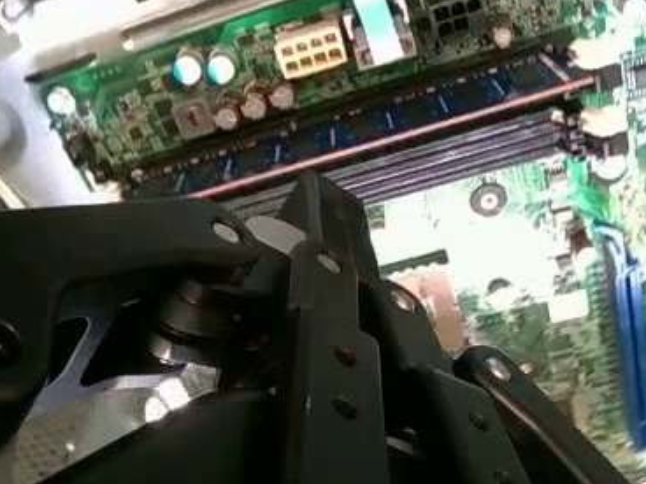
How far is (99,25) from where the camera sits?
205 mm

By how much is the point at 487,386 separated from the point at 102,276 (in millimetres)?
62

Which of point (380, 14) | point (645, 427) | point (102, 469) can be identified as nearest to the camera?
point (102, 469)

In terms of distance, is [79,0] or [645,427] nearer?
[79,0]

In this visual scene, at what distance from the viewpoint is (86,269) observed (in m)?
0.086

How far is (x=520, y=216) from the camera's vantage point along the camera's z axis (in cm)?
23.2

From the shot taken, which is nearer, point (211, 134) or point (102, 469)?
point (102, 469)

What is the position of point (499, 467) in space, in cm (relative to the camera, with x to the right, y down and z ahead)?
(2.1, 2.7, 8.5)

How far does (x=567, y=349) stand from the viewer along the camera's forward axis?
26.1 centimetres

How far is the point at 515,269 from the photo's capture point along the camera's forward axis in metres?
0.243

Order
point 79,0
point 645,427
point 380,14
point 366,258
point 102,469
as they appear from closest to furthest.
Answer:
point 102,469
point 366,258
point 380,14
point 79,0
point 645,427

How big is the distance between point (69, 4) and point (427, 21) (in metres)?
0.104

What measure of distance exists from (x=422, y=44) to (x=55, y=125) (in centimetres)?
11.5

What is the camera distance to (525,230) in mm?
235

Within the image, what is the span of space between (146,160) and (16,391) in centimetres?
15.9

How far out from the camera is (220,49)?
0.200 meters

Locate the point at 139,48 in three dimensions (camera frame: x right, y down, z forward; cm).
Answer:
(-5.5, -5.8, 20.5)

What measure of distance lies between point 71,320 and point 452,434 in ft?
0.169

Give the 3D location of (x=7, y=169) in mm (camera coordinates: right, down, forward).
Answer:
(-108, -25, 232)

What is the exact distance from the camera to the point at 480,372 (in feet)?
0.375

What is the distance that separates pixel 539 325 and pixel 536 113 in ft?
0.279

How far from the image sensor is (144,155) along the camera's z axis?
21.8 centimetres

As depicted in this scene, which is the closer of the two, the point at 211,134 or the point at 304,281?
the point at 304,281
